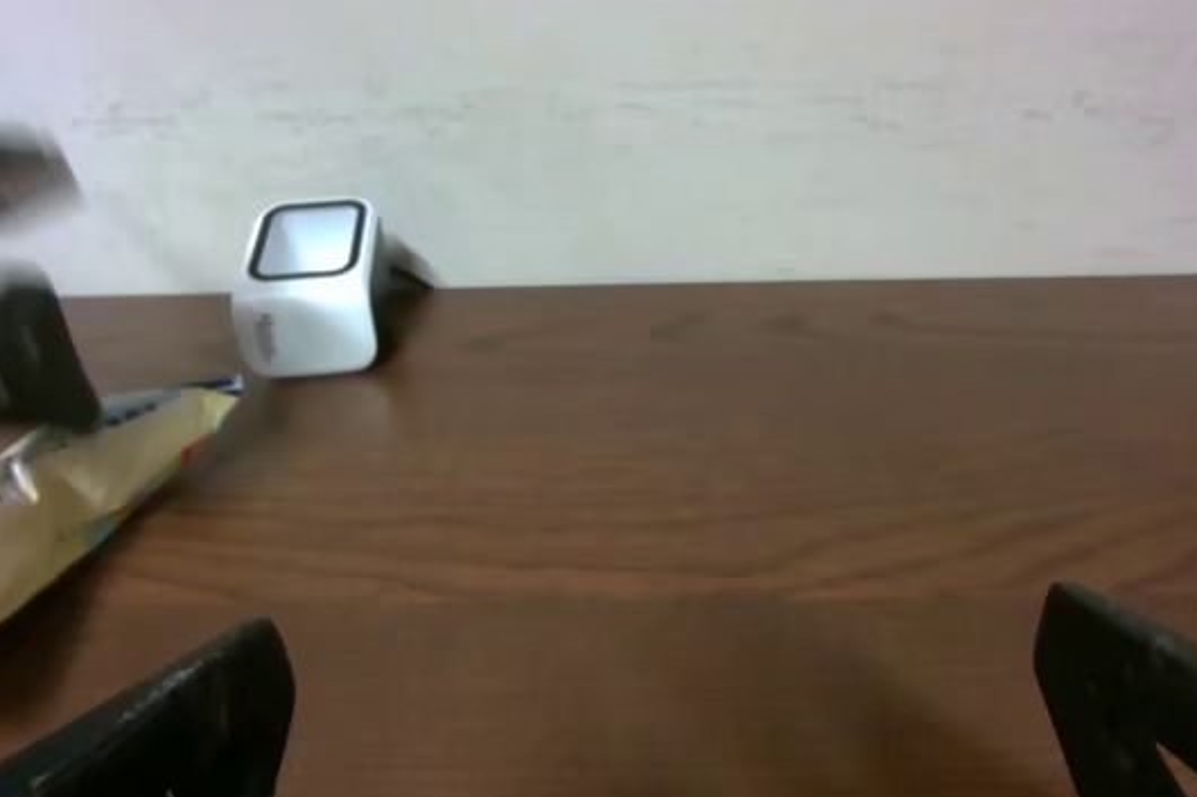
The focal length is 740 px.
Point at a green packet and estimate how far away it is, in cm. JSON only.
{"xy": [41, 506], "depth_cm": 31.1}
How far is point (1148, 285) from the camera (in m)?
0.588
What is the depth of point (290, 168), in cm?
57.0
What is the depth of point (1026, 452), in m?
0.401
